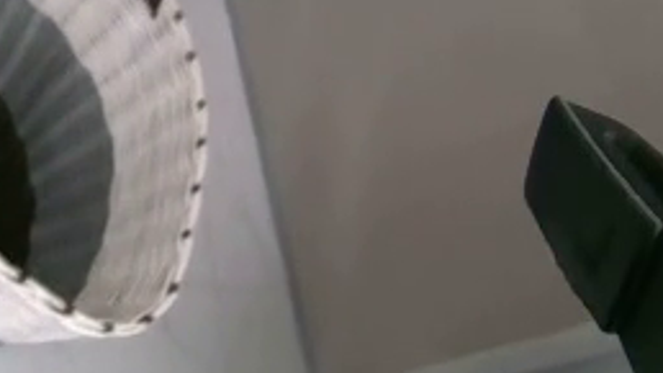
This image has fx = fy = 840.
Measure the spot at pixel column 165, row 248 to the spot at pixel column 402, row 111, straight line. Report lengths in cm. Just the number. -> 68.3
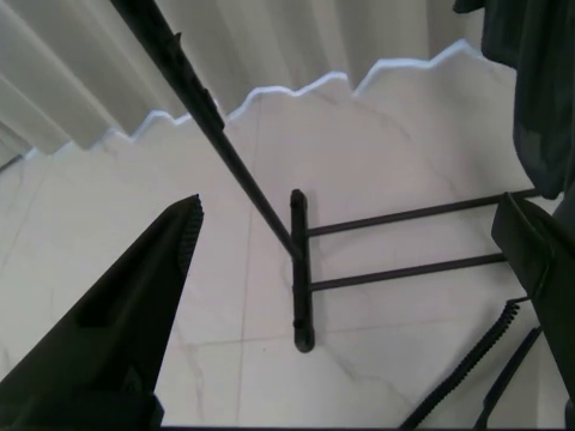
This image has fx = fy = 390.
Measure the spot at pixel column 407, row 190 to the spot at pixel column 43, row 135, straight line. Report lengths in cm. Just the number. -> 124.7
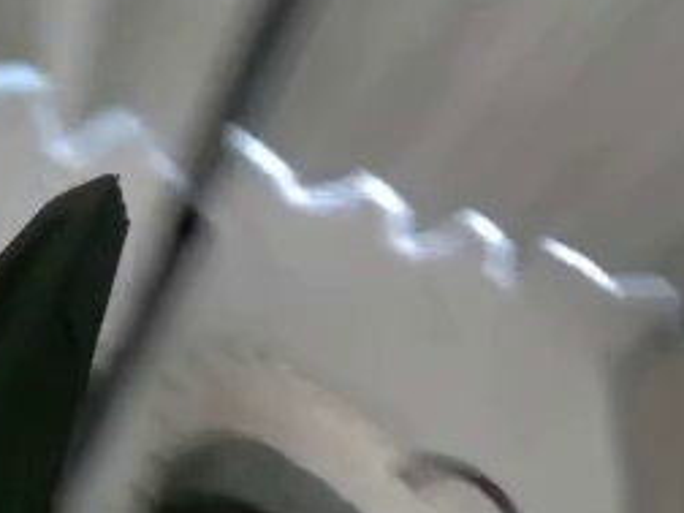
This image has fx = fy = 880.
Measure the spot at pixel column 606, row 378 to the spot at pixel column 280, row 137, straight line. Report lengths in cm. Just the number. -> 71.9
